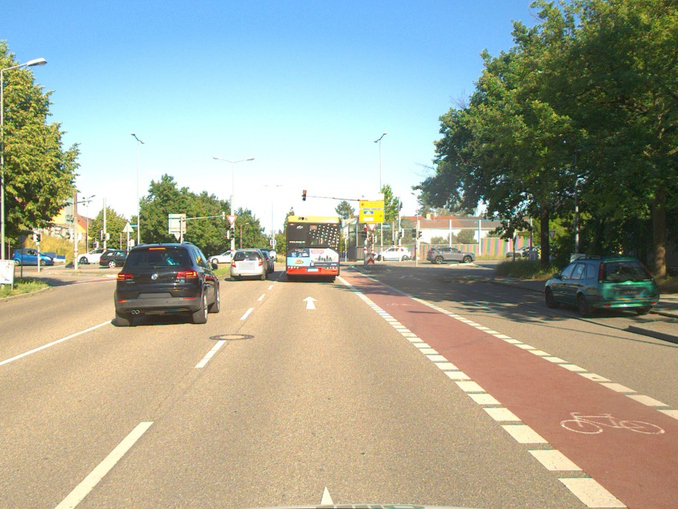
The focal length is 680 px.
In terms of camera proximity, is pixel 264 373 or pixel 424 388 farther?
pixel 264 373

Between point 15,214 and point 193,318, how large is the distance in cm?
1800

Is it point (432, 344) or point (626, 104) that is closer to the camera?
point (432, 344)

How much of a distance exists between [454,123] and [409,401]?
31.3m

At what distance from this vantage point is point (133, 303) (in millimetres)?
13352

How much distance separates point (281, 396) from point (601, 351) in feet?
20.4

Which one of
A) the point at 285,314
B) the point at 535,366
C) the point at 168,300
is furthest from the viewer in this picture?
the point at 285,314

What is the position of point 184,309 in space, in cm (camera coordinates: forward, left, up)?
(1358, 307, -104)

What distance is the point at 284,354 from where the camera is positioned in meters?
10.3

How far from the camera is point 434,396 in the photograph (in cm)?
741

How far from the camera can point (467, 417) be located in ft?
21.2

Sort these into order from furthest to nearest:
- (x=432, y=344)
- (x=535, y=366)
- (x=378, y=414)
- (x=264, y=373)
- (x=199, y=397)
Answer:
(x=432, y=344) → (x=535, y=366) → (x=264, y=373) → (x=199, y=397) → (x=378, y=414)

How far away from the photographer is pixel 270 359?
9.75m

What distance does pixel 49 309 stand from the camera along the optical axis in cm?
1998

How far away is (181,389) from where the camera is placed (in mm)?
7660

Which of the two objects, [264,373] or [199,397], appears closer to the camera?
[199,397]

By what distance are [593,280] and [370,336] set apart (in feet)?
23.4

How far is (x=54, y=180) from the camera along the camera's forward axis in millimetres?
27981

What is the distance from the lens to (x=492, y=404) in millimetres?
6989

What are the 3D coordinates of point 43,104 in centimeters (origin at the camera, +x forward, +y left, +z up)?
(2912, 1262, 609)

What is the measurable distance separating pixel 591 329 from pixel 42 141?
23389mm

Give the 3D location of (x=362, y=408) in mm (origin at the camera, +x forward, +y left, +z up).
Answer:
(6836, -235, -1462)

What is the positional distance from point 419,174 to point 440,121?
2.93m
